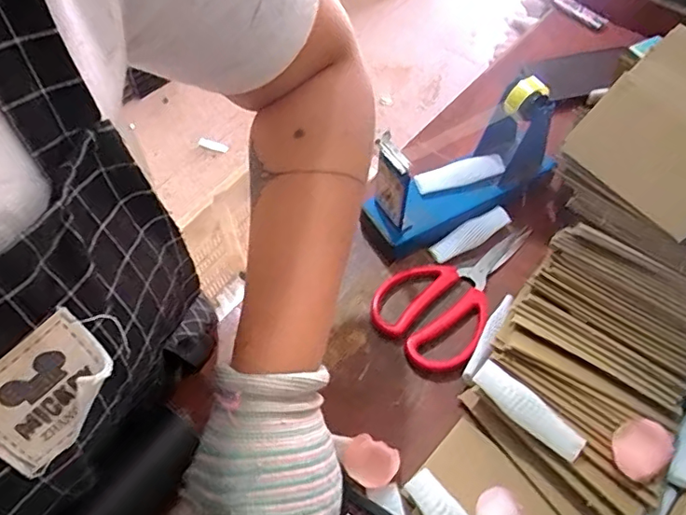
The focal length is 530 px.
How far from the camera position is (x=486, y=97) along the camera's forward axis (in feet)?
2.02

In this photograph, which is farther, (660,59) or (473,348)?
(660,59)

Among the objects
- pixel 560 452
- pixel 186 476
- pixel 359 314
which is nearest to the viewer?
pixel 186 476

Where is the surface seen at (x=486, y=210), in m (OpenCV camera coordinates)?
(0.143, -0.047, 0.530)

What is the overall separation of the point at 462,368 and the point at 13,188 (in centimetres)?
35.8

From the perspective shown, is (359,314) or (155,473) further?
(359,314)

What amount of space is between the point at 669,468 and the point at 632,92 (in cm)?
33.6

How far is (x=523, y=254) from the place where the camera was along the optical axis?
1.716ft

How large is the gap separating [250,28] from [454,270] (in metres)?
0.32

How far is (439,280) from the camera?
502 mm

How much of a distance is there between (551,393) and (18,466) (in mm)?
360

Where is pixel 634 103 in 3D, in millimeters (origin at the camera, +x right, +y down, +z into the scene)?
(280, -148, 507)

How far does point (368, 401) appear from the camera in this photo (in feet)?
1.48

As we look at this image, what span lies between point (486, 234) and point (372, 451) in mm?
238

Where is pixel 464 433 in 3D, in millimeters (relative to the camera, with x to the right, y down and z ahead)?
(100, 144, 435)

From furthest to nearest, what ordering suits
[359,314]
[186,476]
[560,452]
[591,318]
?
1. [359,314]
2. [591,318]
3. [560,452]
4. [186,476]

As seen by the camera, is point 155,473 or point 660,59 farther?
point 660,59

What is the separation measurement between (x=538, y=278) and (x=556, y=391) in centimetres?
9.5

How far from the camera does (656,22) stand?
0.70 meters

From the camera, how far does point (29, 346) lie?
0.557ft

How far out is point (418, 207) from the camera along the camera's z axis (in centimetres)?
51.8

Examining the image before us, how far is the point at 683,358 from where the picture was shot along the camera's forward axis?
1.349 ft

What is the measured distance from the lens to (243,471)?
25.2 cm
